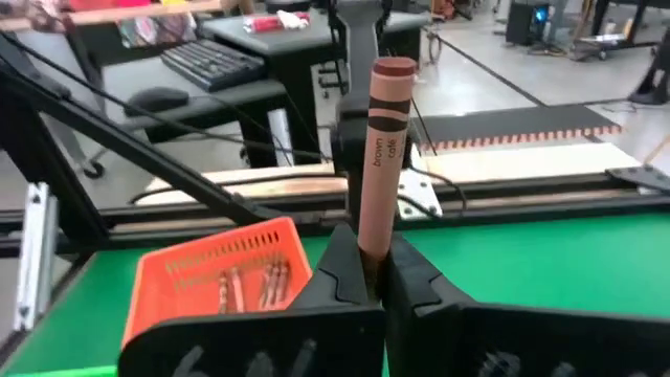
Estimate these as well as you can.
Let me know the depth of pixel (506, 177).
I'd say 48.1 cm.

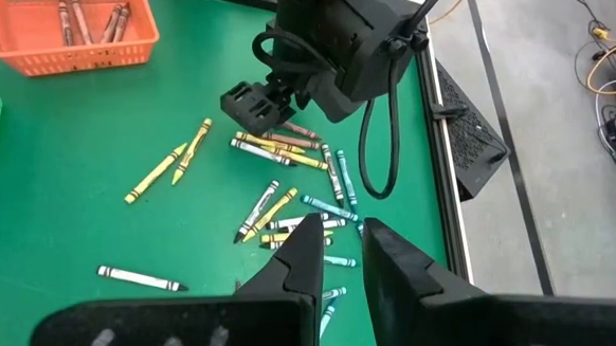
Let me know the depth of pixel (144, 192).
I'd say 38.1 cm.

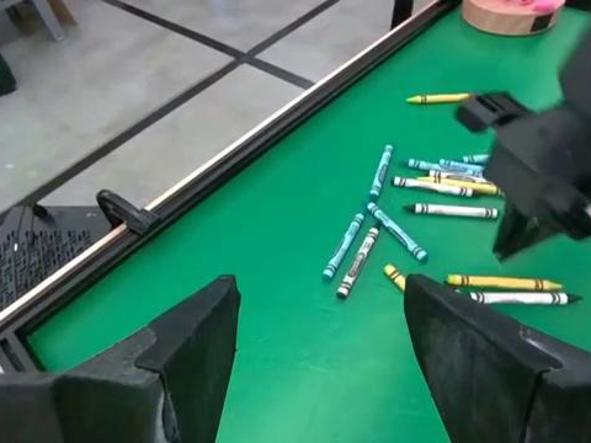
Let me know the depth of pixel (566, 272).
I'd say 35.1 cm.

